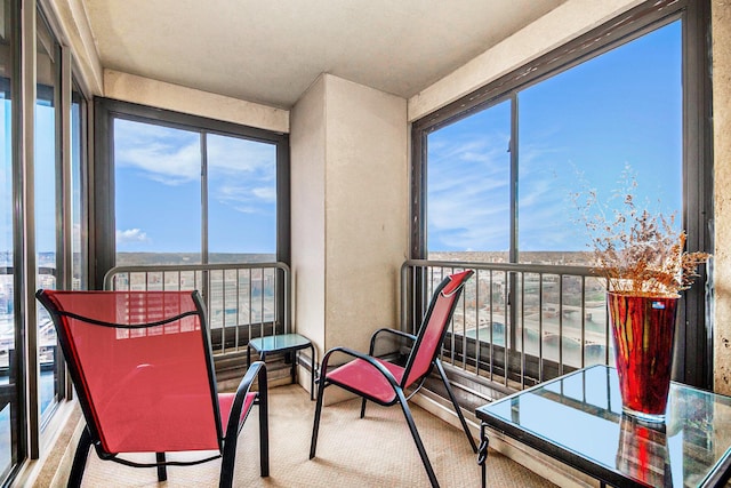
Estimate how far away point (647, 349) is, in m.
0.968
